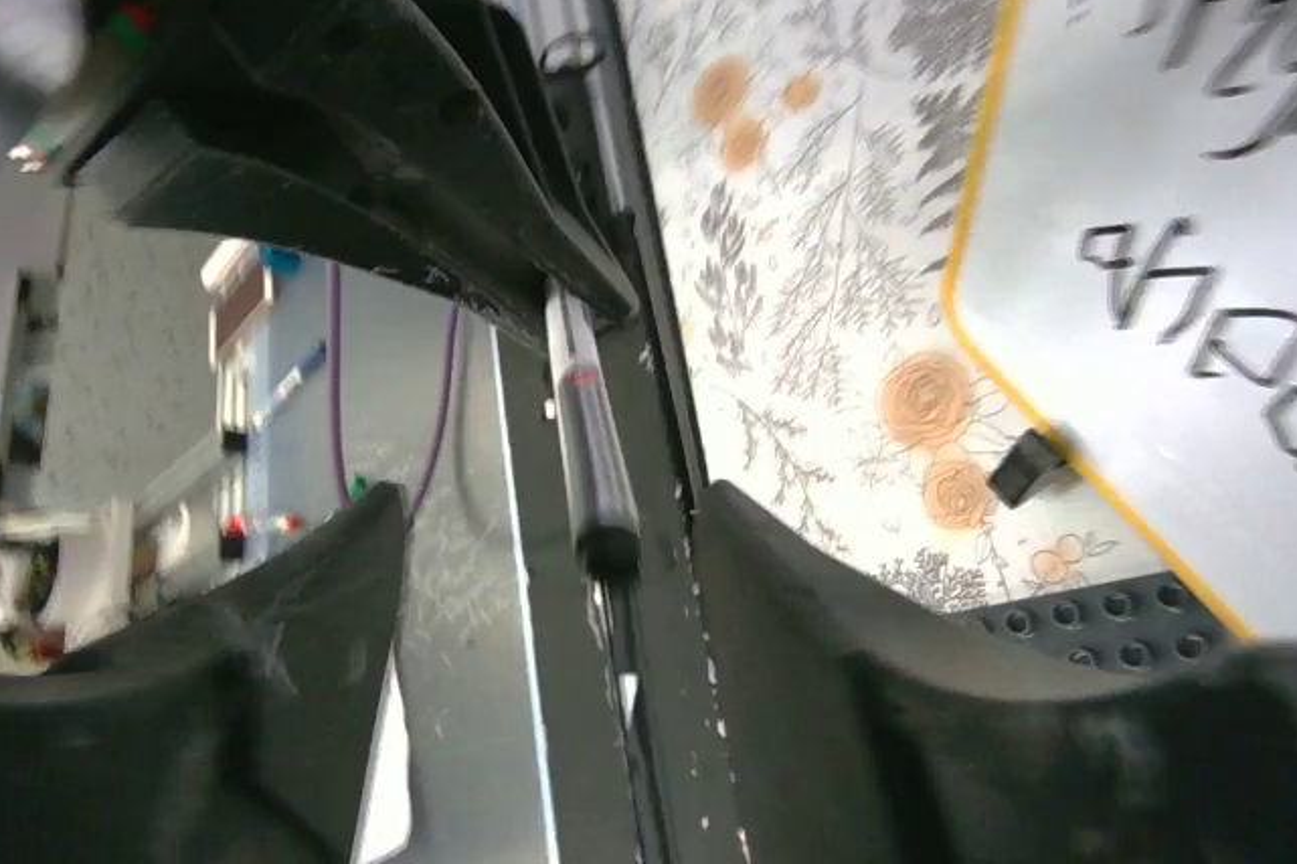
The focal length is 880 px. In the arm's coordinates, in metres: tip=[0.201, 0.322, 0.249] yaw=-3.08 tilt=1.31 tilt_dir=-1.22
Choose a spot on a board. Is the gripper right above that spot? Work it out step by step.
Board: at (1176, 257)
Going straight down, the gripper lands at: (1070, 582)
Offset right in the image ≈ 0.068 m
Offset up in the image ≈ 0.069 m
Image right, in the arm's axes = (cos(yaw), sin(yaw)) = (cos(-3.08), sin(-3.08)) = (-0.998, -0.062)
Image up, in the arm's axes = (-sin(yaw), cos(yaw)) = (0.062, -0.998)
Move = offset right · image right + offset up · image up = 0.068 · (-0.998, -0.062) + 0.069 · (0.062, -0.998) = (-0.064, -0.073) m
Goal = tip + move = (0.201, 0.322) + (-0.064, -0.073) = (0.137, 0.249) m
Distance to move = √((-0.064)² + (-0.073)²) = 0.097 m
Lined up (within 0.02 m)? 0.097 ≥ 0.02, so no
